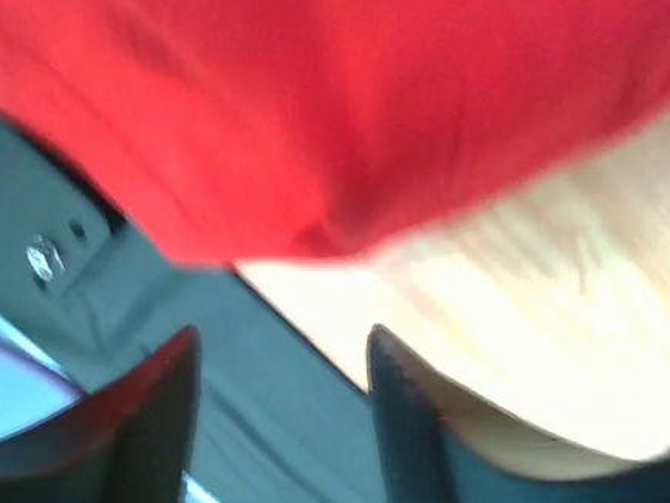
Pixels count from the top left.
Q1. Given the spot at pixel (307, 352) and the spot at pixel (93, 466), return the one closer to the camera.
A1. the spot at pixel (93, 466)

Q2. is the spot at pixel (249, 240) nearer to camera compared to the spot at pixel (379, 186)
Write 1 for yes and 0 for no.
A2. 0

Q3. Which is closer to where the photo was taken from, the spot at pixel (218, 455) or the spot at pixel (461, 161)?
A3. the spot at pixel (461, 161)

